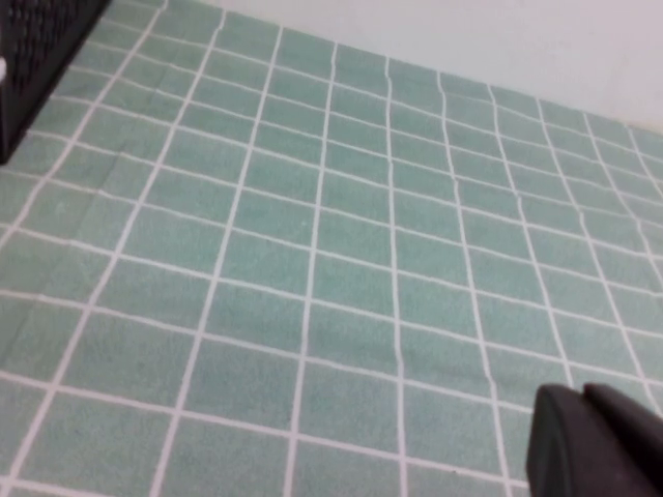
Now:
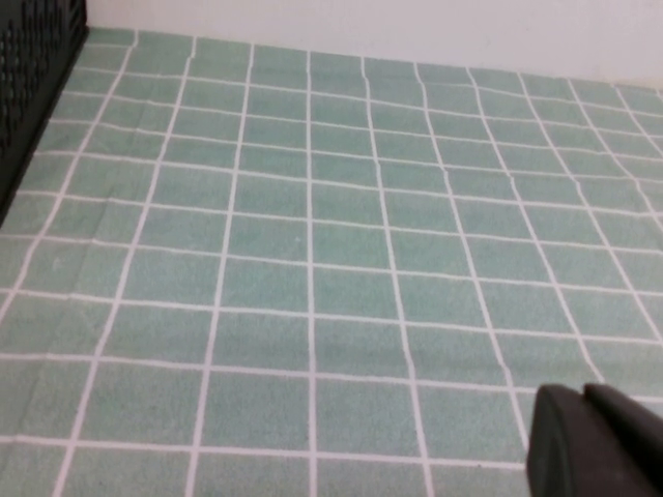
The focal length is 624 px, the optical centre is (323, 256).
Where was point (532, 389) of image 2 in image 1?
[514, 404]
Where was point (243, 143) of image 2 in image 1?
[261, 121]
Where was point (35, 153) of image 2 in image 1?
[51, 97]
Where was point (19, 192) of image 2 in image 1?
[29, 131]
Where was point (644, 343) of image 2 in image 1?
[627, 377]
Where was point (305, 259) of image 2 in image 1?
[308, 244]
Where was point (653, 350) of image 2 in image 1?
[635, 386]
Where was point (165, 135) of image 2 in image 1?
[184, 100]
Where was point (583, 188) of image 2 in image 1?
[586, 220]
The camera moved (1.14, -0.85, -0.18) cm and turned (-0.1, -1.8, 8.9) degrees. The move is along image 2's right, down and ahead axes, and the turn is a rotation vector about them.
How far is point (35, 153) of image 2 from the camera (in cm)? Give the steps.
Same point in image 1: (51, 97)
Lens distortion: small
Without the rotation = (51, 97) rotated by (0.1, 1.8, -8.9) degrees = (53, 140)
Parallax in x = 53 - 35 = 18 px
Pixels from centre = 53 - 323 = -270 px
Depth = (focal length × move right - pixels from centre × move ahead) / parallax = (624 × 1.14 - (-270) × (-0.18)) / 18 = (711.36 - 48.6) / 18 = 662.76 / 18 = 36.8 cm
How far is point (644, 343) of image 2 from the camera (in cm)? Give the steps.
Same point in image 1: (627, 377)
Lens distortion: small
Without the rotation = (627, 377) rotated by (0.1, 1.8, -8.9) degrees = (667, 327)
Parallax in x = 667 - 644 = 23 px
Pixels from centre = 667 - 323 = 344 px
Depth = (focal length × move right - pixels from centre × move ahead) / parallax = (624 × 1.14 - 344 × (-0.18)) / 23 = (711.36 - (-61.92)) / 23 = 773.28 / 23 = 33.6 cm
